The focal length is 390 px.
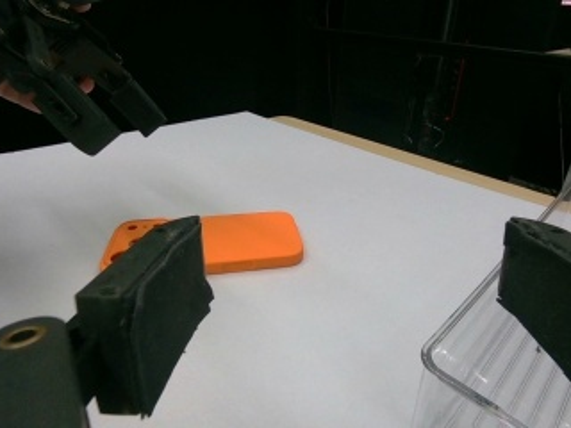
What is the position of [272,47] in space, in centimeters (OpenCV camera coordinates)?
(-4.8, -62.9, 146.6)

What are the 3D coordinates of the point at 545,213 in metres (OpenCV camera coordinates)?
(0.164, -0.001, 0.229)

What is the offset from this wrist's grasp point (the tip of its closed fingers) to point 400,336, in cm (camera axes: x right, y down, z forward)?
(5.5, 7.2, 13.1)

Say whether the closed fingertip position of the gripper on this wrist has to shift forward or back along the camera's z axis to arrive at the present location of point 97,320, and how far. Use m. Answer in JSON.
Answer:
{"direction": "back", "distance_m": 0.047}

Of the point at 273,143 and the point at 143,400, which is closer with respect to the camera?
the point at 143,400

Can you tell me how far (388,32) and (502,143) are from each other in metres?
0.694

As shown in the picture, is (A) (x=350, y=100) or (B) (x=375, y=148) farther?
(A) (x=350, y=100)

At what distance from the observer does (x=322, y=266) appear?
309mm

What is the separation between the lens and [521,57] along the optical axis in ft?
3.149

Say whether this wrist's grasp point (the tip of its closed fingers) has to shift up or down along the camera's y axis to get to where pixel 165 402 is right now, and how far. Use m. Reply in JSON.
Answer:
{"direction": "down", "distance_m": 0.091}

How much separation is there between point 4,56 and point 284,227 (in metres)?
0.215

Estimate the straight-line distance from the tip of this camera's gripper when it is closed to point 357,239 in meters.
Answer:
0.238

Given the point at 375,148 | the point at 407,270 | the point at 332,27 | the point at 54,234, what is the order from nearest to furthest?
the point at 407,270 → the point at 54,234 → the point at 375,148 → the point at 332,27

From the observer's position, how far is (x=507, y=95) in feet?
5.137

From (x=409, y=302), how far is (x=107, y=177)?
0.366 m

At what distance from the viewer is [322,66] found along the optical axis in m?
1.584

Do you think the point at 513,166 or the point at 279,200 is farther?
the point at 513,166

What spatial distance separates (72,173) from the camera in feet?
1.554

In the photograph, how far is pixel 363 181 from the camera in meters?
0.459

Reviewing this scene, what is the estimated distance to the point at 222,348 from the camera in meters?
0.237

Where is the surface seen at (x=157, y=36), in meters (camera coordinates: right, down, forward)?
(-0.360, -0.505, 1.133)

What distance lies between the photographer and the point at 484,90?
5.677 feet

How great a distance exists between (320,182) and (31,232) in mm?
285

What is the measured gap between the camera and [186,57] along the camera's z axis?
124.2cm

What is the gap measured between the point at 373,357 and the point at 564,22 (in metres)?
1.615

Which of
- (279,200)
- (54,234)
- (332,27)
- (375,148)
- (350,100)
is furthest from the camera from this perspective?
(350,100)

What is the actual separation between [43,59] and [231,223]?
180mm
